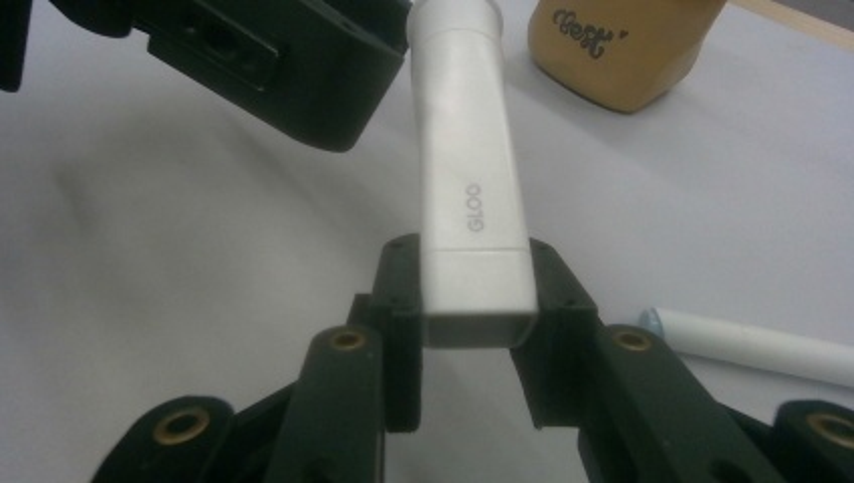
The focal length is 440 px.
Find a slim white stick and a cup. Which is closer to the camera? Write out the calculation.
Slim white stick: pixel (752, 347), depth ≈ 13.4 cm
Cup: pixel (615, 47), depth ≈ 19.7 cm
Compare the depths: 13.4 < 19.7
Answer: slim white stick
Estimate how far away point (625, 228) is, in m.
0.175
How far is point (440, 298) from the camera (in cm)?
7.4
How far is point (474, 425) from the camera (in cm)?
12.7
